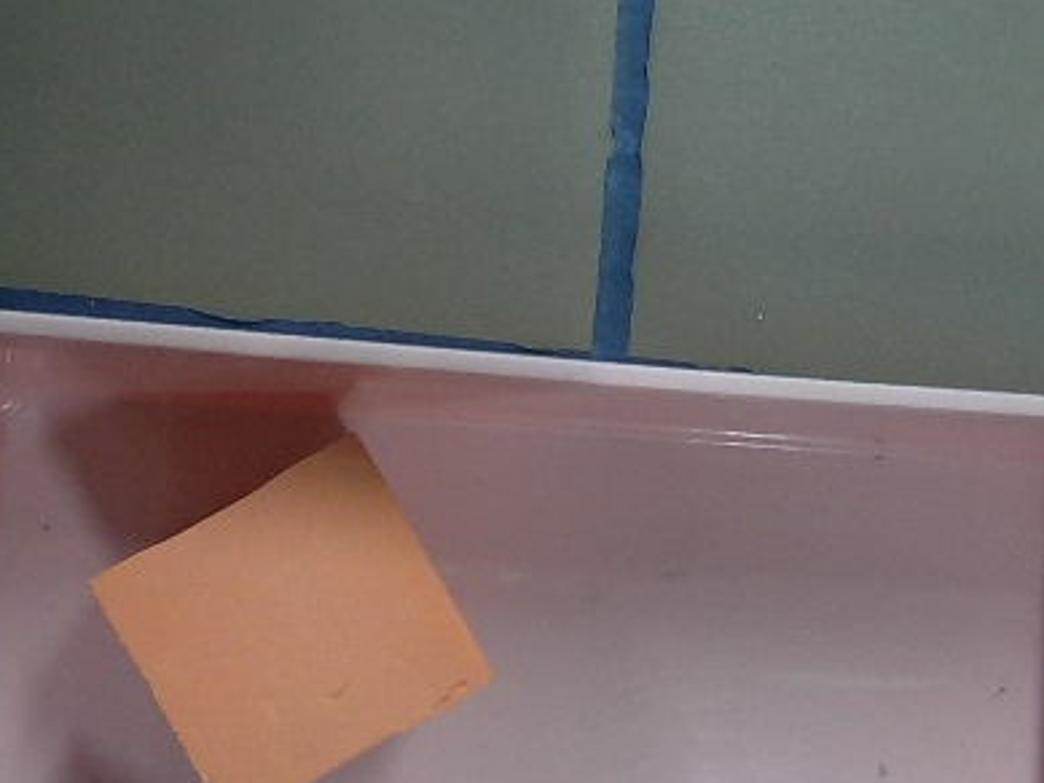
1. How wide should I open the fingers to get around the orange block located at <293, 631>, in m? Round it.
0.06 m wide.
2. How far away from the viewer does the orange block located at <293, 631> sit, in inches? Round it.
10 in or so.
